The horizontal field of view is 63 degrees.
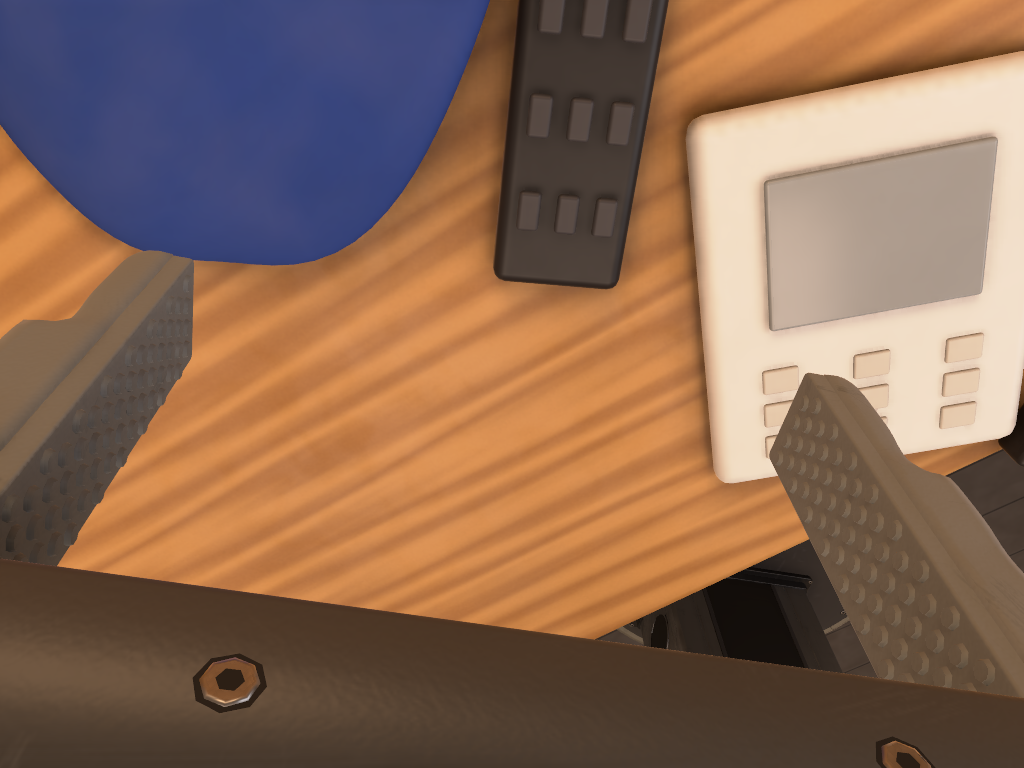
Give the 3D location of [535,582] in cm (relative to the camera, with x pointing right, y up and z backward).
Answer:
(1.4, -12.1, -50.4)

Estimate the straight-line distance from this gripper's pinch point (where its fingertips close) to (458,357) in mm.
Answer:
273

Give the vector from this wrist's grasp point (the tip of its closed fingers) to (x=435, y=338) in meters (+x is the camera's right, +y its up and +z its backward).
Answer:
(-0.037, 0.019, -0.266)

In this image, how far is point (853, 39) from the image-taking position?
13.89 inches

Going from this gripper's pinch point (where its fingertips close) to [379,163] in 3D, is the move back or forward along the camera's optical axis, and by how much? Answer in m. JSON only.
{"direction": "forward", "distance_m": 0.194}

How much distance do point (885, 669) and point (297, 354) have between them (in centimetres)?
35.0

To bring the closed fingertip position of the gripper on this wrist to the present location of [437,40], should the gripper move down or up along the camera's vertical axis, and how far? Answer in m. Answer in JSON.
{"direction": "up", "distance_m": 0.128}

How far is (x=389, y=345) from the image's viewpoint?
1.378ft

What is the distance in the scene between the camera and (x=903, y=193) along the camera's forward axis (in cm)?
36.5

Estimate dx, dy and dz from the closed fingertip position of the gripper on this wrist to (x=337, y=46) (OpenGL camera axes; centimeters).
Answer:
(-6.5, 12.5, -16.2)

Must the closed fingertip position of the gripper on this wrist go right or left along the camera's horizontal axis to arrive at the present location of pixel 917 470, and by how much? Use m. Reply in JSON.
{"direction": "right", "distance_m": 0.065}

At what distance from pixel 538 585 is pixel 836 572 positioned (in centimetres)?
38.6

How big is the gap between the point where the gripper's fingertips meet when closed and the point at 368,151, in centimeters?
21.9

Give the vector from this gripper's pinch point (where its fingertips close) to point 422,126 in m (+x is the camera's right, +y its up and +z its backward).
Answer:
(-0.035, 0.102, -0.187)

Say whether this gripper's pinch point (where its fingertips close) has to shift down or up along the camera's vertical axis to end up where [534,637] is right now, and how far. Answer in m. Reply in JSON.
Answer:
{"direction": "down", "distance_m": 0.024}

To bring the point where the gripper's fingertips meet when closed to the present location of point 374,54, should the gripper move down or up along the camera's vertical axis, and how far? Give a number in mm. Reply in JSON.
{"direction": "up", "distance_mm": 123}

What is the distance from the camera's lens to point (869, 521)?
125 mm

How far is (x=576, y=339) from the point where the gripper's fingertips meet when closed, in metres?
0.271

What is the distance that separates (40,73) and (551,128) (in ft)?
0.674

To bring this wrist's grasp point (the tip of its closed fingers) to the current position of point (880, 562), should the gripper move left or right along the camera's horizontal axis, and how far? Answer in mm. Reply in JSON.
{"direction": "right", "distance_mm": 56}
